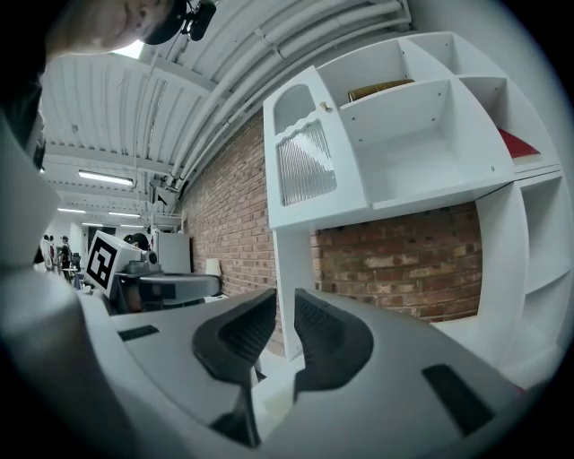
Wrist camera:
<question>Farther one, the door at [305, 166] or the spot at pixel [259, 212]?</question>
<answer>spot at pixel [259, 212]</answer>
